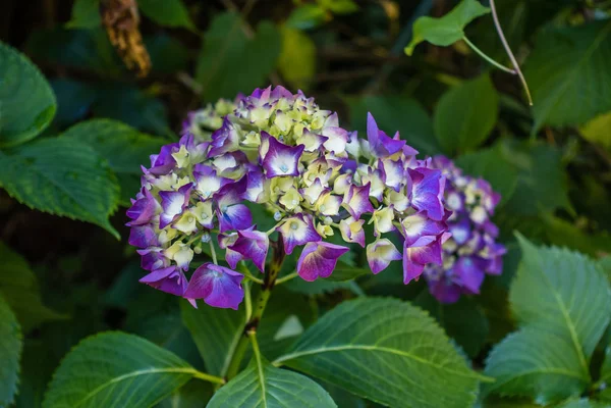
est. length of the flower cluster dome @ column 289, row 188:
0.140 m.
camera proximity the green stem @ column 257, row 309 vs the flower cluster dome @ column 289, row 188:
The flower cluster dome.
the purple hydrangea petal @ column 216, row 287 width estimate:
0.023 m.
width across the green stem @ column 257, row 309:
0.006 m.
